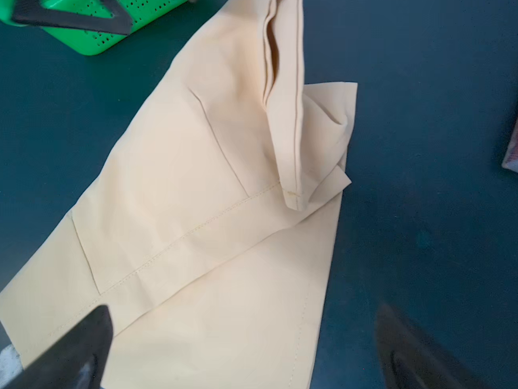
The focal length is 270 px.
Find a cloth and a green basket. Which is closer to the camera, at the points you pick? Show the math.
Cloth: at (193, 240), depth: about 26.0 cm
Green basket: at (140, 8), depth: about 34.7 cm
Compare the depths: 26.0 < 34.7
Closer to the camera: cloth
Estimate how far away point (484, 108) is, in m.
0.258
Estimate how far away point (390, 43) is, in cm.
30.2
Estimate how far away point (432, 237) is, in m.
0.229
